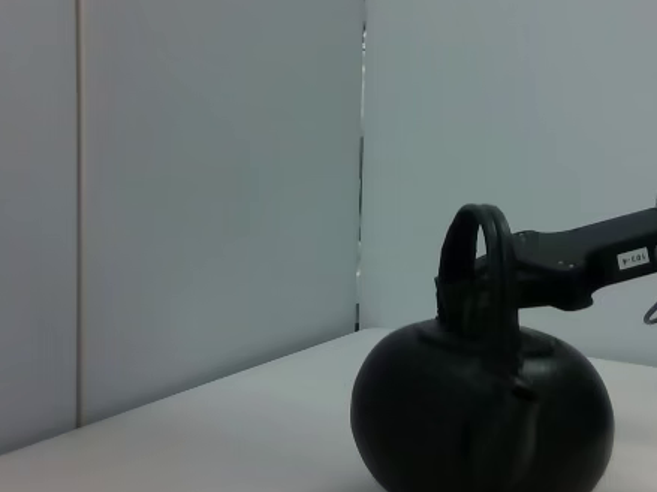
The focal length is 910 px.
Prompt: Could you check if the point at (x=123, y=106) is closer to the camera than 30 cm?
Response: No

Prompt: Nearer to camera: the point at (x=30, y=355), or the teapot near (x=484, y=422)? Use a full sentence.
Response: Weighing the point at (x=30, y=355) against the teapot near (x=484, y=422) for camera distance, the nearer is the teapot near (x=484, y=422).

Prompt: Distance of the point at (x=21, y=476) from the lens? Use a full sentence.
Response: The estimated depth of the point at (x=21, y=476) from the camera is 54.5 cm.

